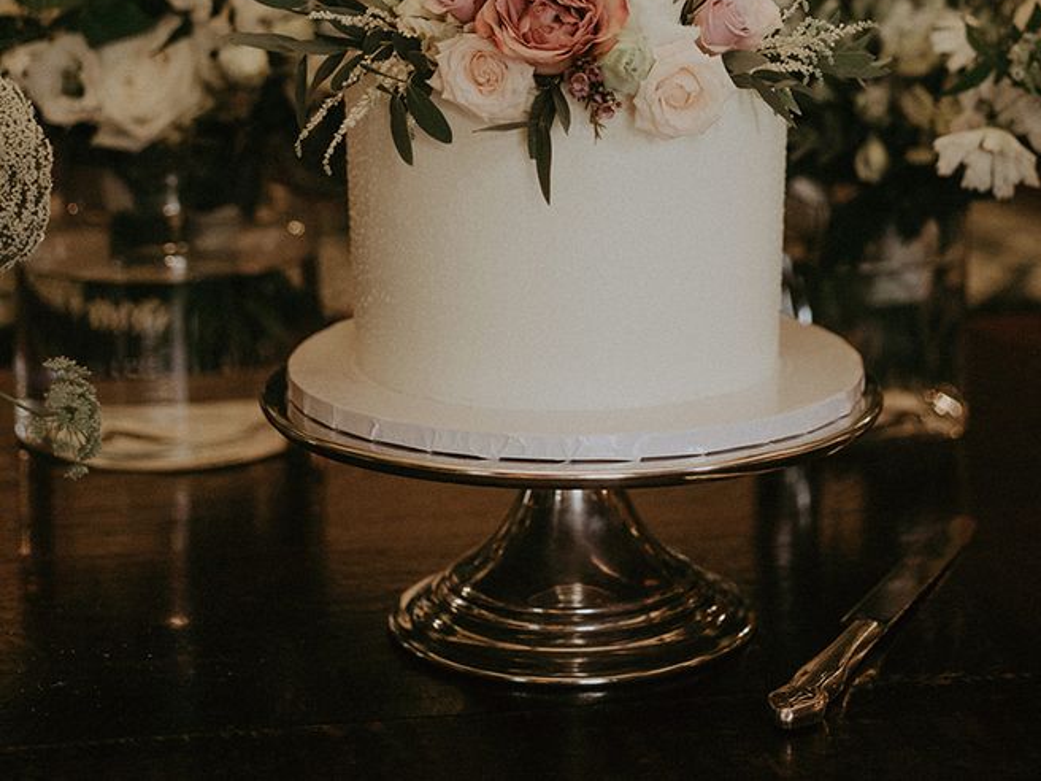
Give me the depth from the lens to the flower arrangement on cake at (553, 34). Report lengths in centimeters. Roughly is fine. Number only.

141

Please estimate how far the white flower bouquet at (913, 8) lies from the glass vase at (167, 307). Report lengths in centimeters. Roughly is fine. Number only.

49

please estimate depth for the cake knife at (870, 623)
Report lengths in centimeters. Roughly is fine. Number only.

152

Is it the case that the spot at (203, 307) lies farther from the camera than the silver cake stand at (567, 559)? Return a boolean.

true

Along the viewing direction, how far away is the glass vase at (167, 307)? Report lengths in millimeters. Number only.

1813

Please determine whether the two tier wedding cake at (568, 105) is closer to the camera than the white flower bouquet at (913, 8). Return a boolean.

true

